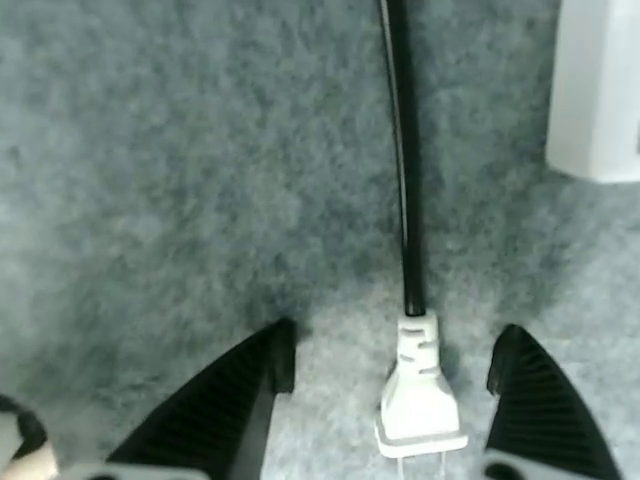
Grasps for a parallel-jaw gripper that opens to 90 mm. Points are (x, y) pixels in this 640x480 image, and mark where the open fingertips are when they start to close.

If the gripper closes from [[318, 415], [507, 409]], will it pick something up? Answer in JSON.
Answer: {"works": true}

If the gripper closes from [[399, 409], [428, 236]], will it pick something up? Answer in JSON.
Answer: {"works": false, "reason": "too_narrow"}

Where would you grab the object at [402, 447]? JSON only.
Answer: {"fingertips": [[318, 391], [490, 339]]}

